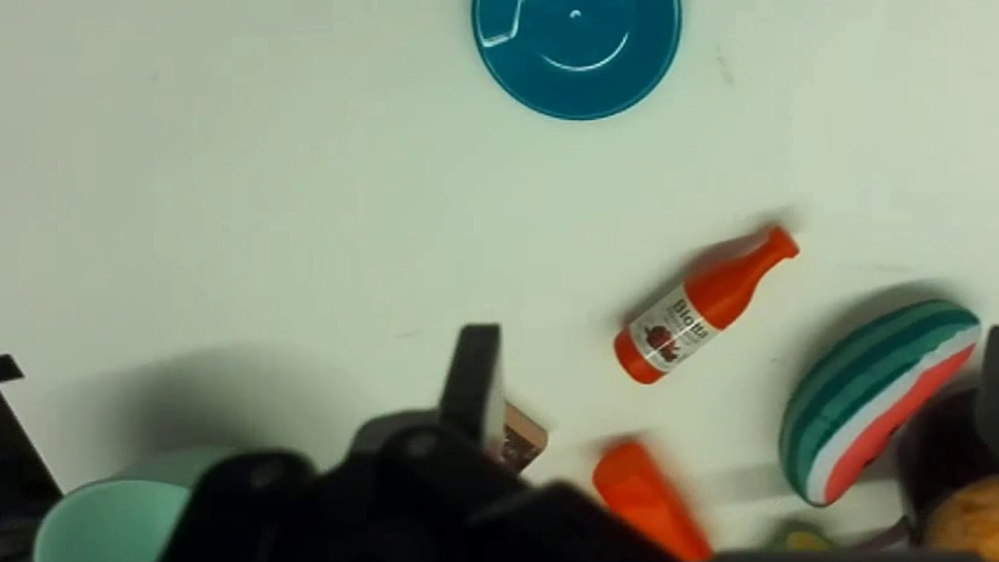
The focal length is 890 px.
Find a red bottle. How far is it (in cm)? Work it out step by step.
Pixel: (702, 309)
Edge pixels: (622, 366), (790, 235)
Apparent span = sqrt((790 - 622)**2 + (366 - 235)**2) = 213 px
Actual span ~ 11.0 cm
Distance from the camera = focal length * actual span / apparent span = 890 * 11.0 / 213 = 46.0 cm
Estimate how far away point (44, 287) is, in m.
0.540
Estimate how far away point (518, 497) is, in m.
0.098
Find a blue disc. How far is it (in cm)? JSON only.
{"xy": [577, 16], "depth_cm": 42.8}
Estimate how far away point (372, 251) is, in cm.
49.9
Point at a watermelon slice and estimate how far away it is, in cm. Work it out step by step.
Pixel: (872, 400)
Edge pixels: (785, 475), (949, 300)
Apparent span = sqrt((949 - 785)**2 + (475 - 300)**2) = 240 px
Actual span ~ 12.6 cm
Distance from the camera = focal length * actual span / apparent span = 890 * 12.6 / 240 = 46.7 cm
